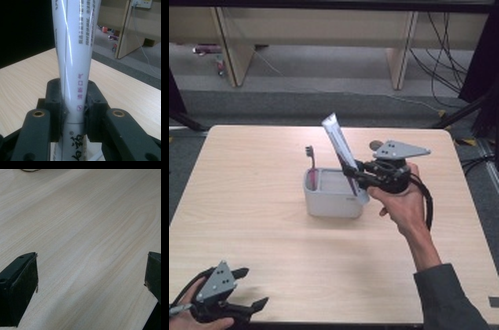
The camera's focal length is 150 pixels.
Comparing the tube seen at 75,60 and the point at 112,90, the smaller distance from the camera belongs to the tube seen at 75,60.
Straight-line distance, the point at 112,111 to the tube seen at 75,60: 3.3cm.
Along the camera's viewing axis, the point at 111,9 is 168.3cm out.
